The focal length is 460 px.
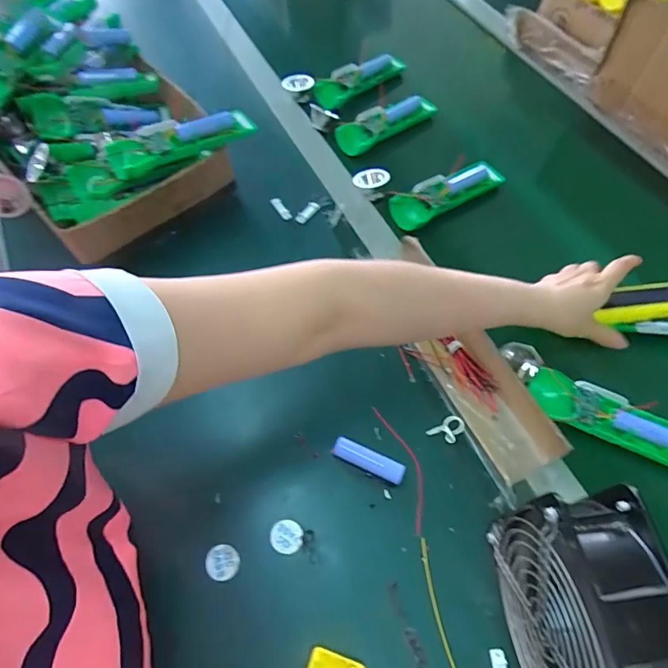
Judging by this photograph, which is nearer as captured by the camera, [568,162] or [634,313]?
[634,313]

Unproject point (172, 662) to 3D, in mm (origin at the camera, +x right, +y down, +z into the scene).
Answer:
(-127, 258, 364)

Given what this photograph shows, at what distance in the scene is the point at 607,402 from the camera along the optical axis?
45.3 cm

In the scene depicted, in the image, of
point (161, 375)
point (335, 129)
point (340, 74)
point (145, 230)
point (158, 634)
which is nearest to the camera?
point (161, 375)

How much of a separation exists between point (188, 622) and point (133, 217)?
0.43 metres

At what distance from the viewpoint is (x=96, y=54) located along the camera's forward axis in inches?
24.42

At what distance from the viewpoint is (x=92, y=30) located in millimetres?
656

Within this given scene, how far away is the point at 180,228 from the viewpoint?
59.6 cm

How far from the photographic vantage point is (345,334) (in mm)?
347

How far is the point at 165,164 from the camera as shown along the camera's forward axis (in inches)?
21.05

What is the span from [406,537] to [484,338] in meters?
0.20

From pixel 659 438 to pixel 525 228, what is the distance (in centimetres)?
53.9

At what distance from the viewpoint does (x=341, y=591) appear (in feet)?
1.28

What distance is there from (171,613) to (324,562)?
131 mm

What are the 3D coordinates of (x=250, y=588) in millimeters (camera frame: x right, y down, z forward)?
(-71, 216, 393)

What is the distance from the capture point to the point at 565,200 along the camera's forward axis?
32.72 inches

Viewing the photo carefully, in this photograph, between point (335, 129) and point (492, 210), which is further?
point (492, 210)

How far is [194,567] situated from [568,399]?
388mm

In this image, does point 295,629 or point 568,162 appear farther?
point 568,162

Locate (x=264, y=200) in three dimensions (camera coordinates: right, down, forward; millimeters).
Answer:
(-93, -178, 618)

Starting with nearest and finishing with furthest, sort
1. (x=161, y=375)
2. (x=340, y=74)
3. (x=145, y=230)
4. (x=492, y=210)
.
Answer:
(x=161, y=375) < (x=145, y=230) < (x=340, y=74) < (x=492, y=210)

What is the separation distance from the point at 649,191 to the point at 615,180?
53mm

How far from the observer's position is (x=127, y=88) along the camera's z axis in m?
0.64
